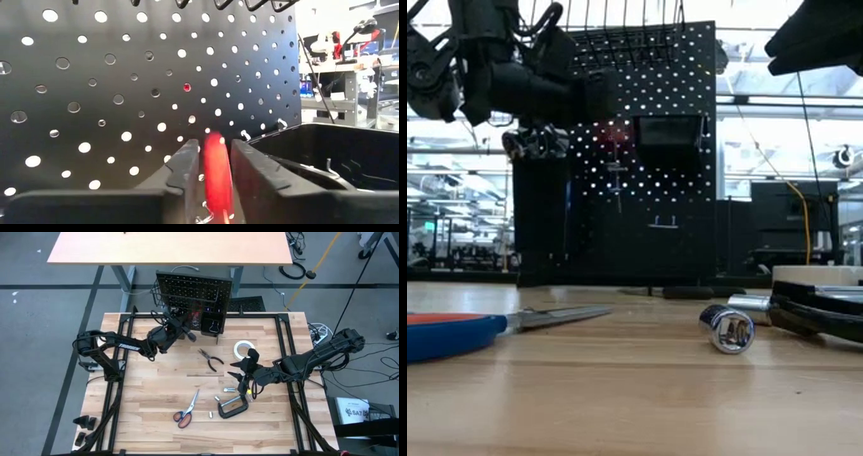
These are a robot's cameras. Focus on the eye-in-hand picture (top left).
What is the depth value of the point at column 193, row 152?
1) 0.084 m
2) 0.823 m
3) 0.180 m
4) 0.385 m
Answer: 1)
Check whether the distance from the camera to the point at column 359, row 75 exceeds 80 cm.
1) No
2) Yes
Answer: 2)
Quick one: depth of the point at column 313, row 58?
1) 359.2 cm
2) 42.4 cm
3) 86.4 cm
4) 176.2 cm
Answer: 4)
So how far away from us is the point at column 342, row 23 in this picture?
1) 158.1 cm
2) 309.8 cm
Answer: 1)
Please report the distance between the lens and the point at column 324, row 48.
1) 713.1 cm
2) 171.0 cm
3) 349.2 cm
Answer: 2)
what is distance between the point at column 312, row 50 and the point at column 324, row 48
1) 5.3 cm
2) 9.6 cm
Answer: 2)
